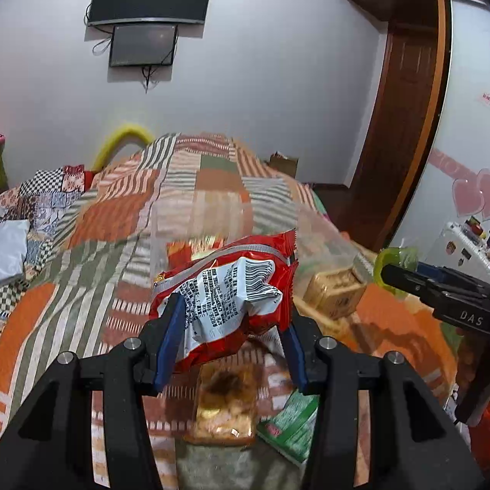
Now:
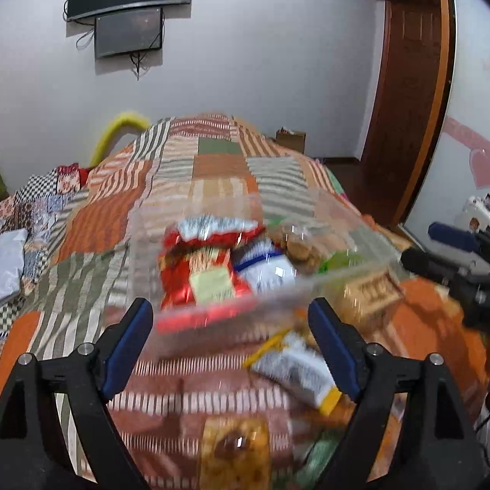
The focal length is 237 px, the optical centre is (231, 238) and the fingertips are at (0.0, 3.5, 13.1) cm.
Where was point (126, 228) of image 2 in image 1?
[137, 223]
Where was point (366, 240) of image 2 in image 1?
[339, 249]
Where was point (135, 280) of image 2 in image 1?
[146, 264]
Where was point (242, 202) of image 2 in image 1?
[236, 211]
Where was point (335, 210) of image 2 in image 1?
[315, 225]
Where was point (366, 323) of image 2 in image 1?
[331, 307]
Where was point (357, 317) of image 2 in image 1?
[323, 298]
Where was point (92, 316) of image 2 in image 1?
[107, 289]
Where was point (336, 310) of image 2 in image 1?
[306, 296]
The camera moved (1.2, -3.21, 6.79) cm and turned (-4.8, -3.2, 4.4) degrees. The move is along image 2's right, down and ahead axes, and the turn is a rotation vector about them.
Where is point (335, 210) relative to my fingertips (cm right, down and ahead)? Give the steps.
Same point in image 1: (315, 225)
Lens distortion: too large to triangulate
Depth ≈ 29.4 cm
Right of the camera ≈ 13.9 cm
Down from the camera ≈ -3.8 cm
Offset = (right, down, depth) - fingertips = (13.9, -3.8, 29.4) - (0.0, 3.5, 13.1) = (13.9, -7.3, 16.3) cm
Would the fingertips close on that exact spot? no
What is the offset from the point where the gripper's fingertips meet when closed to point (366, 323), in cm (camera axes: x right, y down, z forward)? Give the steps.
Same point in image 1: (331, 307)
Lens distortion: too large to triangulate
Depth ≈ 18.3 cm
Right of the camera ≈ 12.4 cm
Down from the camera ≈ 7.9 cm
Offset = (right, down, depth) - fingertips = (12.4, 7.9, 18.3) - (0.0, 3.5, 13.1) = (12.4, 4.4, 5.2) cm
Would the fingertips close on that exact spot? no
